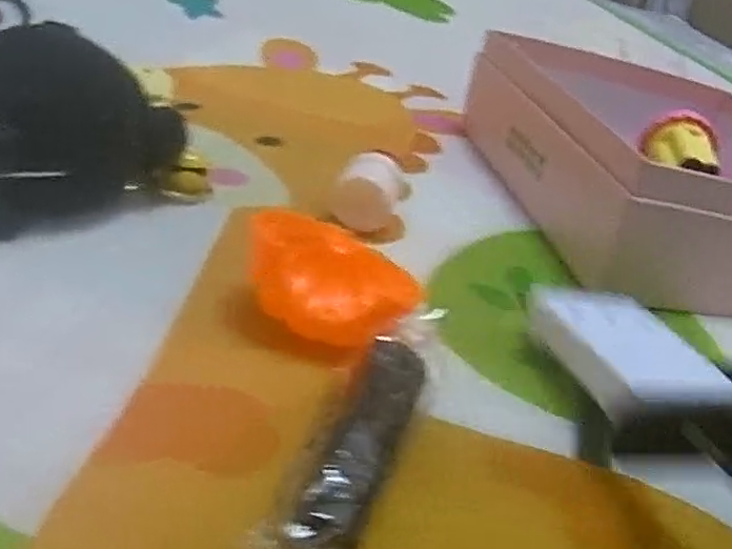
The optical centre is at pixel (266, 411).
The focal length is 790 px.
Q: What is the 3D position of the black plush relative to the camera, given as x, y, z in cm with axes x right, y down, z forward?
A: [-8.1, -10.6, 27.2]
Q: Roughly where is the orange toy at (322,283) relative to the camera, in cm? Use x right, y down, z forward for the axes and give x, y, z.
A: [1.8, -3.2, 24.8]
